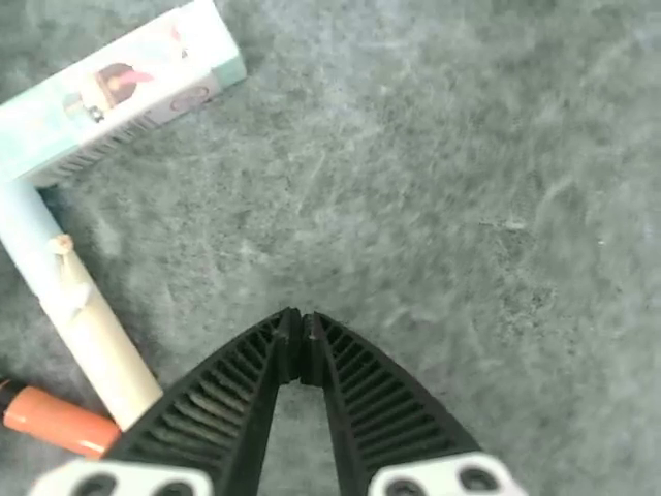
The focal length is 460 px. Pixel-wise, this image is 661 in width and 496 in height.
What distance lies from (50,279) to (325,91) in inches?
3.09

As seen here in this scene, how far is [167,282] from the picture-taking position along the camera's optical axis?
0.116m

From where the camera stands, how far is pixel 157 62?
10.2 centimetres

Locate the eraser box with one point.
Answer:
(115, 93)

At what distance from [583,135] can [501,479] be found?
0.087 meters

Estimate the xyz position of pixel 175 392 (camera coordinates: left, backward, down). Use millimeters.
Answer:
(33, -93, 28)

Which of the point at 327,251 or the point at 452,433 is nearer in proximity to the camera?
the point at 452,433

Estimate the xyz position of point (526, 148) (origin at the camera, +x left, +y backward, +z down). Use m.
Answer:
(-0.047, -0.118, -0.025)

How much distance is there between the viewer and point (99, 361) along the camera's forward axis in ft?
0.355

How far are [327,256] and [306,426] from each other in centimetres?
4.3

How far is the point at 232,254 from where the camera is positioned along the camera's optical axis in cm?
11.6

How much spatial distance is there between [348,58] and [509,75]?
0.134 feet

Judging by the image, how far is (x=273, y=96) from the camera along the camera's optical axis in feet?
0.381

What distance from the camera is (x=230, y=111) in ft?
0.381

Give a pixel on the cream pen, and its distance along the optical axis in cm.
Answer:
(98,340), 10.8 cm

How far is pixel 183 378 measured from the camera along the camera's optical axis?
0.315 feet

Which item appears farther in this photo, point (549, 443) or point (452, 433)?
point (549, 443)

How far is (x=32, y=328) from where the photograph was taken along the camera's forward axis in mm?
114
